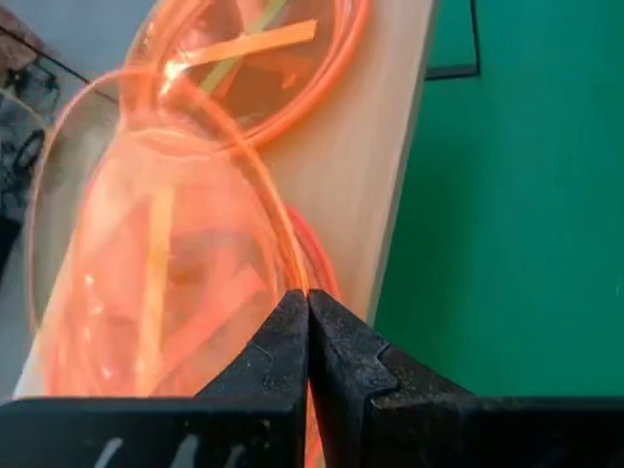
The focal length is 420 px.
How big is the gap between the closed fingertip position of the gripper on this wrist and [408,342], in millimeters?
199

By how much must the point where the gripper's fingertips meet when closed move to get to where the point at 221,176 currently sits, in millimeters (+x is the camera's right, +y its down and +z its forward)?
(-40, -46, 73)

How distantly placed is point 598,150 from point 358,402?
0.954ft

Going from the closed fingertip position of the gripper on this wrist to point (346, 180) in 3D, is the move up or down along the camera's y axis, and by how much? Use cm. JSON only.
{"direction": "up", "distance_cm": 4.3}

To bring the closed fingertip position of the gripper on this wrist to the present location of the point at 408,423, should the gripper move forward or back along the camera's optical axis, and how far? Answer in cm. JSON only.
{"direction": "back", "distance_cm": 6.2}

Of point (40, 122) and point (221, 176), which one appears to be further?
point (40, 122)

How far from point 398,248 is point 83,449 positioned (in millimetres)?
294

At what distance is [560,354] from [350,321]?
22.6 centimetres

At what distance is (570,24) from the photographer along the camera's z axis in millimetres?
316

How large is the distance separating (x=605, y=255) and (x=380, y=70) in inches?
7.13

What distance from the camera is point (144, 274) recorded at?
0.188 m

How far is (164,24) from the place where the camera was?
0.222 m

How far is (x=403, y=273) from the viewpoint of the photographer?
30.8cm

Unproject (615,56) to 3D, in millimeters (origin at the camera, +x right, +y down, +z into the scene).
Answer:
(200, -118, 297)

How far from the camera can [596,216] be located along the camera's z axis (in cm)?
27.1

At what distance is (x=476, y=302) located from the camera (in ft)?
0.926

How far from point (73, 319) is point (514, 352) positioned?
0.252 meters

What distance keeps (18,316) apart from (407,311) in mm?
2098

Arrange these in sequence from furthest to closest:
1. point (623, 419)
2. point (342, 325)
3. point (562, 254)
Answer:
point (562, 254) → point (342, 325) → point (623, 419)

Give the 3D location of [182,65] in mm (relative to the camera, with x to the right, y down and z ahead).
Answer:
(-68, -88, 216)

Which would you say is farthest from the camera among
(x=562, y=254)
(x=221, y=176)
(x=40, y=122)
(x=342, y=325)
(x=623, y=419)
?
(x=40, y=122)

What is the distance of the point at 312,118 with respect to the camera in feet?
0.643

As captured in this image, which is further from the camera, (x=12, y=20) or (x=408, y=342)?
(x=12, y=20)

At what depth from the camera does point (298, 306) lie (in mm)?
91

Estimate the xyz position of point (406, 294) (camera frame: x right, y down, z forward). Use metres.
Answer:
(0.065, 0.043, 0.302)

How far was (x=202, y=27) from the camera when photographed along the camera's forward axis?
0.218 metres

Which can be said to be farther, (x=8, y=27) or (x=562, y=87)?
(x=8, y=27)
